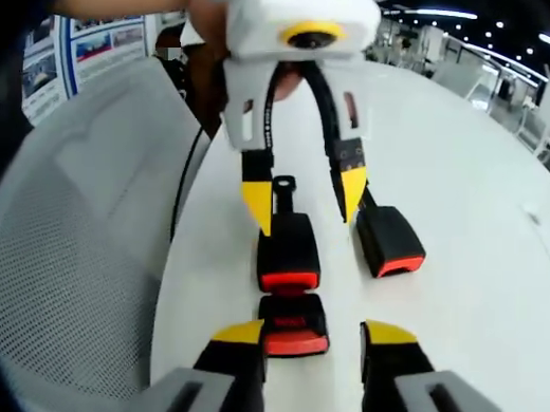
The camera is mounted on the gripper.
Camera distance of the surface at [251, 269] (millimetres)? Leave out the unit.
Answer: 195
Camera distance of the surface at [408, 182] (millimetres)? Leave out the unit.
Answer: 274
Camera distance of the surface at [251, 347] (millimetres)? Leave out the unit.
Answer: 77
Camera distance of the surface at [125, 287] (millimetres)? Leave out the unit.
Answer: 166
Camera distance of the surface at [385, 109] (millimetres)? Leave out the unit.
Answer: 487
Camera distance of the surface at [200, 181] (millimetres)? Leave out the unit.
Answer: 292
